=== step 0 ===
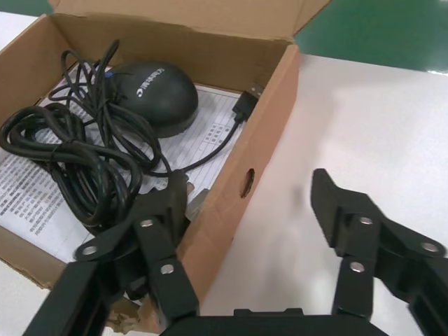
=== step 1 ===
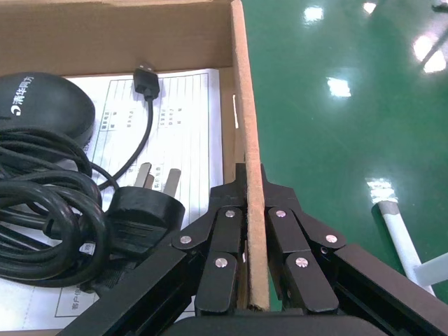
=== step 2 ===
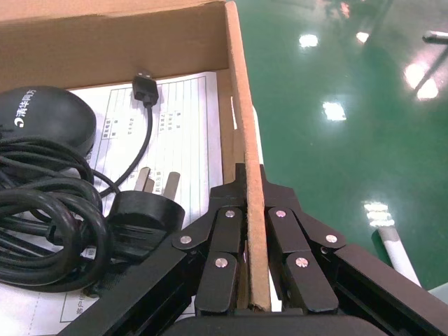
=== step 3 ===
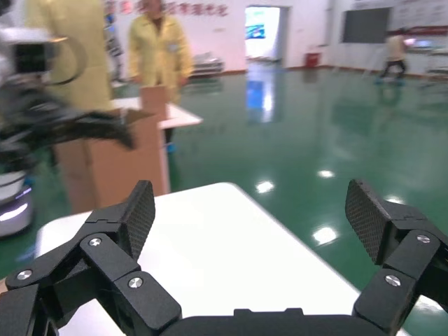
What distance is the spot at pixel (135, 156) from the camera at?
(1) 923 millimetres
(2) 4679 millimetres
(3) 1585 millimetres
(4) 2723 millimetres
(3)
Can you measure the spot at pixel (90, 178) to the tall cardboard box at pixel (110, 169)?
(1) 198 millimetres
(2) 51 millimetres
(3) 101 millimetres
(3)
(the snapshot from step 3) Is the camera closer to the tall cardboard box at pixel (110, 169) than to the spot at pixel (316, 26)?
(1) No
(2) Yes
(2)
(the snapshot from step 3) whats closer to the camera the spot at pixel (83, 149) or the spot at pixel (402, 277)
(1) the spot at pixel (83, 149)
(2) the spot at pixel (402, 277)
(2)
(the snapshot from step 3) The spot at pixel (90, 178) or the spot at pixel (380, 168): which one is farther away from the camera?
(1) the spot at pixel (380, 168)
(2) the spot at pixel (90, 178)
(1)
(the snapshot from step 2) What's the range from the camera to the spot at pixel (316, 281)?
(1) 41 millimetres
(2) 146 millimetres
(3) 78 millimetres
(3)
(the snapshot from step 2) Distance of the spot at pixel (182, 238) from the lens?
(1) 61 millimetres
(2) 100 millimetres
(2)
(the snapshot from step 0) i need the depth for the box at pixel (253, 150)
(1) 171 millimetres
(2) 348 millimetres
(1)
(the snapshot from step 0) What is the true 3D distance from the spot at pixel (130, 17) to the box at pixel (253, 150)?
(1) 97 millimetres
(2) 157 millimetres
(2)
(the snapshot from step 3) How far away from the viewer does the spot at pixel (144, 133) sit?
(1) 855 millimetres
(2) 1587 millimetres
(2)
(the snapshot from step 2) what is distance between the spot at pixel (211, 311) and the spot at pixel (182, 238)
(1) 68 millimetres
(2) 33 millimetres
(2)
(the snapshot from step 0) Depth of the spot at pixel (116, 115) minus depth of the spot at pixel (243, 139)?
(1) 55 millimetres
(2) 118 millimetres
(1)
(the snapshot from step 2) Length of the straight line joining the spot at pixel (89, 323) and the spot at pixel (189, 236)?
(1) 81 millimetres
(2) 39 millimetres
(2)
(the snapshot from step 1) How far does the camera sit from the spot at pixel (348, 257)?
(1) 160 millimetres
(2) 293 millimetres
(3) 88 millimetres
(3)
